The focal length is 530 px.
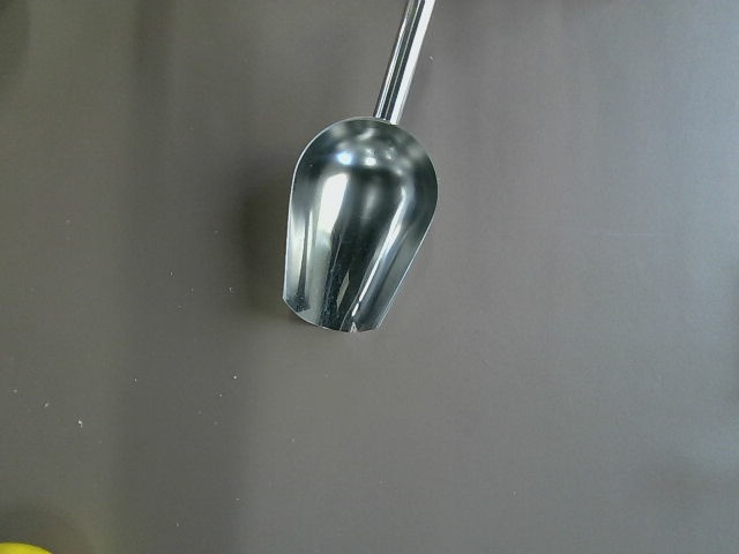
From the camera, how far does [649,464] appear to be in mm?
388

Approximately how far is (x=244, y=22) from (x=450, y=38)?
0.15m

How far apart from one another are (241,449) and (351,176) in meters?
0.21

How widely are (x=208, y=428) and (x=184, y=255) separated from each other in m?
0.12

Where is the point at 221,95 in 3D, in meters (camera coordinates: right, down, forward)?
(-0.109, -0.131, 0.389)

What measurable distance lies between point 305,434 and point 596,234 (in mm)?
257

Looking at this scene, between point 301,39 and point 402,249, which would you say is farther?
point 301,39

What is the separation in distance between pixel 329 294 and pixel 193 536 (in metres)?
0.20

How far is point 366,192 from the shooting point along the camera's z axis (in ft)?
1.21

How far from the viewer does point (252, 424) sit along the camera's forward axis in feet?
1.25

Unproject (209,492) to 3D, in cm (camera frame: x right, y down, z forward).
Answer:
(-11.4, 15.4, 37.8)

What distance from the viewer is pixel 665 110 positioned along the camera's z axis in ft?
1.31

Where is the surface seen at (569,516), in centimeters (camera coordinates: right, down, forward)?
(14.4, 17.5, 38.5)

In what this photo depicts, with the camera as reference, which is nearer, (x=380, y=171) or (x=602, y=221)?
(x=380, y=171)

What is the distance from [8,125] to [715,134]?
0.52 meters

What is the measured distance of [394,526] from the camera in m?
0.38

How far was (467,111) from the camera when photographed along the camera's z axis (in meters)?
0.39

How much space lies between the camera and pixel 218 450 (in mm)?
379

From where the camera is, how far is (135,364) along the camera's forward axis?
0.38 meters

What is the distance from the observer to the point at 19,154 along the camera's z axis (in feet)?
1.25
